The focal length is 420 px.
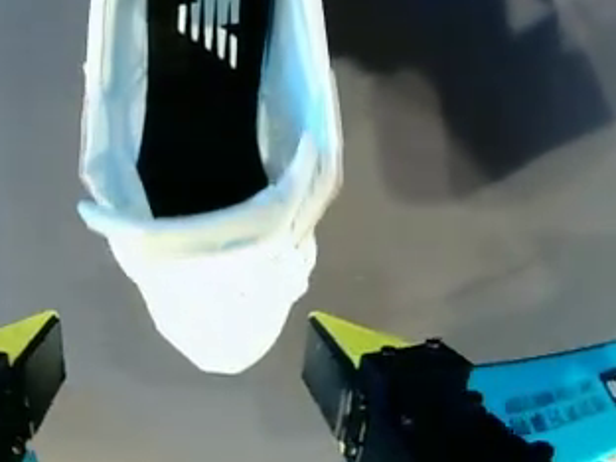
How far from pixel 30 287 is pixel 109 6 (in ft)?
0.829

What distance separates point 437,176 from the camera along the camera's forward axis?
26.6cm

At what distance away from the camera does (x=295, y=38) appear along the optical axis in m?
0.143

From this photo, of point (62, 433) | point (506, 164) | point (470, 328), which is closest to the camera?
point (506, 164)

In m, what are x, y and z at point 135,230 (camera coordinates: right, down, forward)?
(-0.053, 0.001, 0.121)

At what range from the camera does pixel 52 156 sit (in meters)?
0.229

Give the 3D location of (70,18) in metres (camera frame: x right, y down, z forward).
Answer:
(-0.132, -0.121, 0.188)

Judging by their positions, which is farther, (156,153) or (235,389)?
(235,389)

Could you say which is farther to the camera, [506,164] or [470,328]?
[470,328]

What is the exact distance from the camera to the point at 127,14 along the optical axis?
14.2 cm

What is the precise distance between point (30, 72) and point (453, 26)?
0.859 feet

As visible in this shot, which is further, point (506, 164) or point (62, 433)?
point (62, 433)

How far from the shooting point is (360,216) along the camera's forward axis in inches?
10.77

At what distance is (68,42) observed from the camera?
0.195 m

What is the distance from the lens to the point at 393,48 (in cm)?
22.2

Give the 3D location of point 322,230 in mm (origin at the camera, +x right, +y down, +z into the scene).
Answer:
(10, 0, 275)

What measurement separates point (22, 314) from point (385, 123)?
32.3 cm

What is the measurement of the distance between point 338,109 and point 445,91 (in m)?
0.069

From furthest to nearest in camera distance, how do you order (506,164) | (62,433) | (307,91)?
(62,433)
(506,164)
(307,91)

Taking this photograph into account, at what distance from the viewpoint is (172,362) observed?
1.075 feet

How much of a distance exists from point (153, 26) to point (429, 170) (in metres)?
0.187

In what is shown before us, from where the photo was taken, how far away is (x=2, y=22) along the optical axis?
0.590 feet

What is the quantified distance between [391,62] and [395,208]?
3.69 inches
